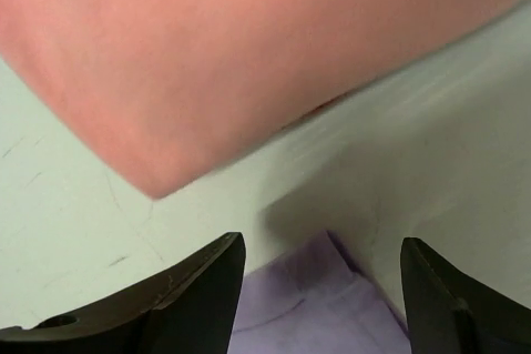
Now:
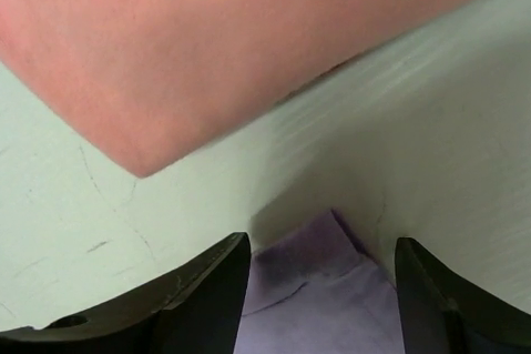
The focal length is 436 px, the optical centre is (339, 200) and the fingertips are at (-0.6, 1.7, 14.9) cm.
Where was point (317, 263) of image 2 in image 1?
[314, 280]
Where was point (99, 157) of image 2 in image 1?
[121, 181]
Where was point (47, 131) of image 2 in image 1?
[77, 158]
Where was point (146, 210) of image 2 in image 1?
[161, 229]
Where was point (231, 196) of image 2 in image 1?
[236, 218]
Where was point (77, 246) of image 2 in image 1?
[99, 261]
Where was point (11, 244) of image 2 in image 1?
[42, 258]
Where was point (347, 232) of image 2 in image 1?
[342, 252]
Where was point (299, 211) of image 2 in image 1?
[298, 232]
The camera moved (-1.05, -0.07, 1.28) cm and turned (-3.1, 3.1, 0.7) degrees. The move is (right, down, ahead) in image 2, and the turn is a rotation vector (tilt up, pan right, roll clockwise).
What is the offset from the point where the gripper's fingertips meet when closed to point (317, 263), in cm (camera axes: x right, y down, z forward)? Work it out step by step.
In image 1: (314, 280)
Lens distortion: small
Without the rotation = (314, 280) rotated by (3.1, -3.1, -0.7) degrees = (291, 257)
Parallax in x = 291 - 317 = -26 px
Pixels from centre = 291 - 339 = -48 px
Depth = (focal length * move right - pixels from centre * move ahead) / parallax = (436 * (-1.05) - (-48) * 1.28) / (-26) = (-457.8 - (-61.44)) / (-26) = -396.36 / (-26) = 15.2 cm
Right of the camera = (x - centre x) * depth / focal length = (317 - 339) * 15.2 / 436 = -0.8 cm
Down from the camera = (y - centre y) * depth / focal length = (263 - 200) * 15.2 / 436 = 2.2 cm
Offset = (right, down, depth) - fingertips = (-0.8, 2.2, 15.2) - (-0.6, 1.7, 14.9) = (-0.2, 0.5, 0.3) cm
Would the fingertips close on that exact spot? yes
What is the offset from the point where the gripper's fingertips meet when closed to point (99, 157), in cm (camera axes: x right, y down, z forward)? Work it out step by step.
In image 1: (121, 181)
Lens distortion: small, but the shift is too small to rely on once the turn is undone
Depth by eye ≈ 15.6 cm
Right of the camera = (x - centre x) * depth / focal length = (99 - 339) * 15.6 / 436 = -8.6 cm
Down from the camera = (y - centre y) * depth / focal length = (157 - 200) * 15.6 / 436 = -1.5 cm
Offset = (right, down, depth) - fingertips = (-8.6, -1.5, 15.6) - (-0.6, 1.7, 14.9) = (-8.0, -3.2, 0.7) cm
Would the fingertips close on that exact spot? no
